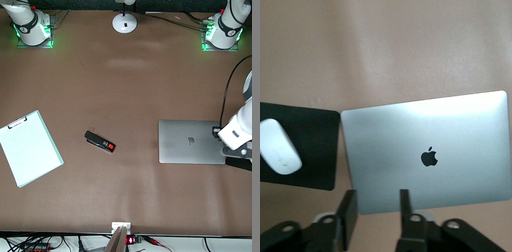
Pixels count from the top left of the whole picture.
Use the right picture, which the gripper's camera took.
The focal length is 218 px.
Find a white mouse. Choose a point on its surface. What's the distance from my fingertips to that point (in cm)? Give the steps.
Where the fingertips would meet: pixel (378, 202), depth ≈ 16.4 cm
White mouse: pixel (276, 146), depth ≈ 40.1 cm
Ahead = object depth − fingertip depth = 40.1 − 16.4 = 23.7 cm
Right of the fingertips ≈ -20.2 cm
Down from the fingertips ≈ -1.3 cm
Total distance = √(ahead² + right² + down²) = √(23.7² + (-20.2)² + (-1.3)²) = 31.2 cm
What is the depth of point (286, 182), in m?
0.435
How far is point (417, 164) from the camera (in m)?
0.414
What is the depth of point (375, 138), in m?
0.410
